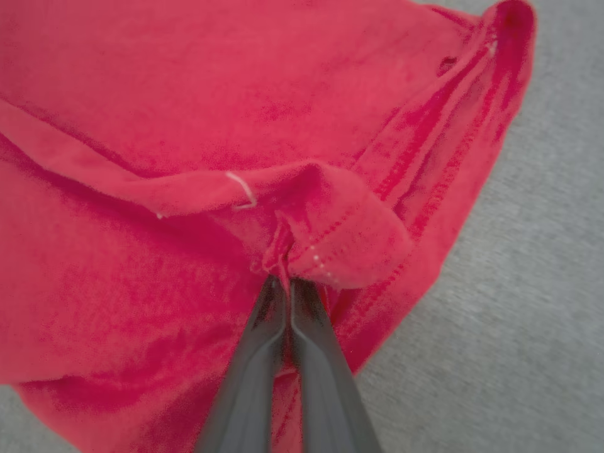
estimated depth of the spot at pixel <200, 63> - 5.1 inches
estimated depth of the spot at pixel <426, 436> - 4.1 inches
estimated depth of the spot at pixel <599, 230> - 4.8 inches
estimated depth of the spot at pixel <270, 63> - 5.1 inches
estimated depth of the spot at pixel <438, 373> - 4.2 inches
estimated depth of the spot at pixel <148, 191> - 3.9 inches
